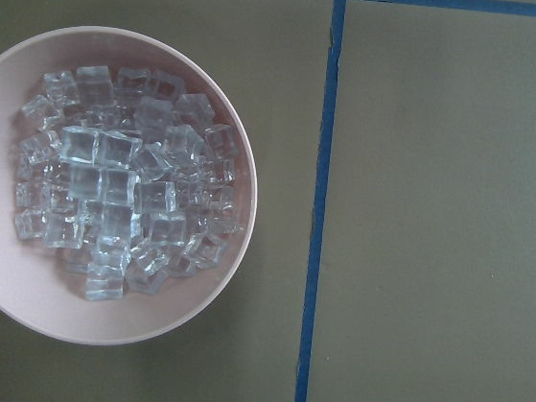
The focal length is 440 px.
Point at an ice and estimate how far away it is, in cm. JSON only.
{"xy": [94, 84], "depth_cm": 31.7}
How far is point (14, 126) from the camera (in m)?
0.319
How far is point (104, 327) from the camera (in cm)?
30.3
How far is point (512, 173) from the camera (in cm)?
37.4
